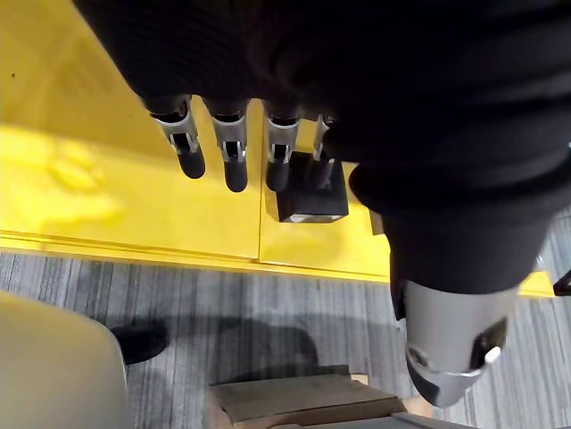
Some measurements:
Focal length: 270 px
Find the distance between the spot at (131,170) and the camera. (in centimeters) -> Around 33.8 cm.
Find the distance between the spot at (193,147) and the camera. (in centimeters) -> Around 15.3 cm.
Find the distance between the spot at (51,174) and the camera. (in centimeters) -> Around 30.3 cm.
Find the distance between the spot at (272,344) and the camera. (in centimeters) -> Around 57.1 cm.
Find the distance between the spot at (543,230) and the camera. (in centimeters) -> Around 6.2 cm.
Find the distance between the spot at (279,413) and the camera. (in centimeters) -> Around 38.8 cm.
